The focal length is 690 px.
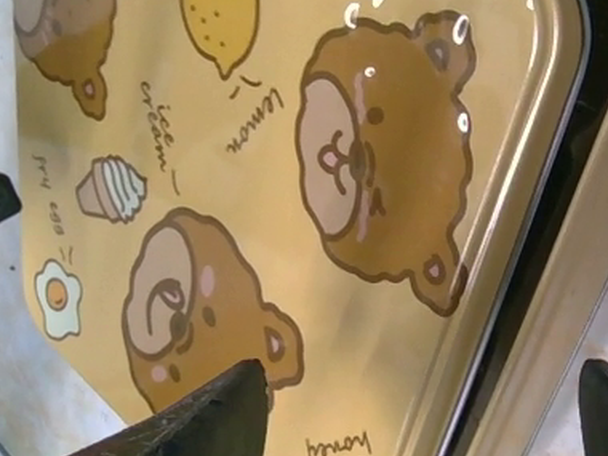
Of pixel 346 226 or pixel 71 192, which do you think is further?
pixel 71 192

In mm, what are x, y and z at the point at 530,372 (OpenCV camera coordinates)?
(55, 35, 160)

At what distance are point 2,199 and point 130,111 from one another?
4.5 centimetres

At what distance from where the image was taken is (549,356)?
0.169m

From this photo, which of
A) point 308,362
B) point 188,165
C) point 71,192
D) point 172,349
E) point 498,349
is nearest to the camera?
point 498,349

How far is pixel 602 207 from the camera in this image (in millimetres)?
148

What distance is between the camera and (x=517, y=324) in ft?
0.473

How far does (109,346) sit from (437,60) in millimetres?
163

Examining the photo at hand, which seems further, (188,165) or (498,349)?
(188,165)

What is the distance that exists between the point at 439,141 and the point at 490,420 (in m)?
0.067

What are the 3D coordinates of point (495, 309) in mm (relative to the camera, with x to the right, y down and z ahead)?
(41, 17, 143)

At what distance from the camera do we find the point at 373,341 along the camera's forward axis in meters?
0.160

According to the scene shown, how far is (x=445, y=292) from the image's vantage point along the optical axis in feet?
0.470

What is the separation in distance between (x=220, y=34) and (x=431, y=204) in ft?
0.241

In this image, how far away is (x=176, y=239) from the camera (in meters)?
0.212

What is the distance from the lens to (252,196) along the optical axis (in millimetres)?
184

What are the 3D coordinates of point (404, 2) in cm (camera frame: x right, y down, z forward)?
(2.0, -4.5, 14.0)

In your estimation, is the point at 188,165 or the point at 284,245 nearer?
the point at 284,245

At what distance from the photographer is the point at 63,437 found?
41.3 centimetres

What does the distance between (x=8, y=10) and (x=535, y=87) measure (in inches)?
12.37

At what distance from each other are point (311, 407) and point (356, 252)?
0.152 ft

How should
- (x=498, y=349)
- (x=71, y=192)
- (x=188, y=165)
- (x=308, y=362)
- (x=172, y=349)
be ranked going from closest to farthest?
1. (x=498, y=349)
2. (x=308, y=362)
3. (x=188, y=165)
4. (x=172, y=349)
5. (x=71, y=192)

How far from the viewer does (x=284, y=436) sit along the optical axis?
0.189 m
